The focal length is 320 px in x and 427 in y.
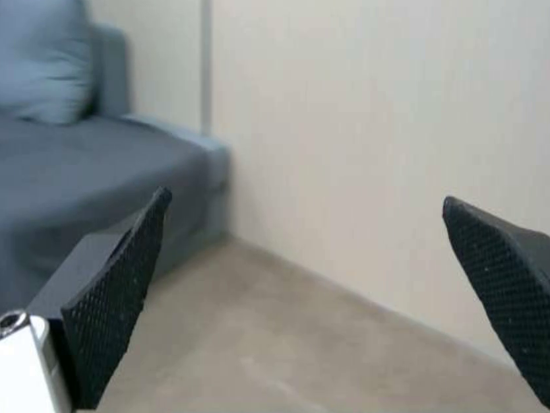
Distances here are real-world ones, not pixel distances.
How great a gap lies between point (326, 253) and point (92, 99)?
1.054m

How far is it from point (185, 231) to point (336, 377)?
58.4cm

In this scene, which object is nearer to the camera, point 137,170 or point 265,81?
point 137,170

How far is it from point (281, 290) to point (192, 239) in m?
0.339

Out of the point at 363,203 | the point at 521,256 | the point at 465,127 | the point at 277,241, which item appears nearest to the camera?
the point at 521,256

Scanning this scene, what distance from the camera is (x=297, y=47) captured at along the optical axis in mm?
1035

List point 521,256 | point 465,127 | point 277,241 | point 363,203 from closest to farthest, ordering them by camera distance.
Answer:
point 521,256, point 465,127, point 363,203, point 277,241

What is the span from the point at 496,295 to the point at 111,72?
154.2 centimetres

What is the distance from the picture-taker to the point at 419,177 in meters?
0.922

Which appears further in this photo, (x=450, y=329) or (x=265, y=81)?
(x=265, y=81)

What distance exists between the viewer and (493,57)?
0.781 metres

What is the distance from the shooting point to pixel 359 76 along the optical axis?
956 mm

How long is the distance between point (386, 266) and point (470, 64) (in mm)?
491

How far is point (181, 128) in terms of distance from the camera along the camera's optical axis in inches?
52.17

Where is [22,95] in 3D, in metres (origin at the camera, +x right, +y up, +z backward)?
(-0.940, 0.310, -1.223)

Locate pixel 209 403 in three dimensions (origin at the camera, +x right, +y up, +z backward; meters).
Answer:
(-0.148, -0.335, -0.727)

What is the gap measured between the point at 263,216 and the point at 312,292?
297 mm

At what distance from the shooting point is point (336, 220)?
1.083 meters

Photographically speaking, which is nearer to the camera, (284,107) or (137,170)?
(137,170)

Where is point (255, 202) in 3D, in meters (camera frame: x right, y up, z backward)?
(-0.072, 0.011, -1.240)

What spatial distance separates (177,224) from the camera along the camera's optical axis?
40.55 inches

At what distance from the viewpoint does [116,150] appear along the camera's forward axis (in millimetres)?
1020

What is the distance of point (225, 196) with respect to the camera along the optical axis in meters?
1.291
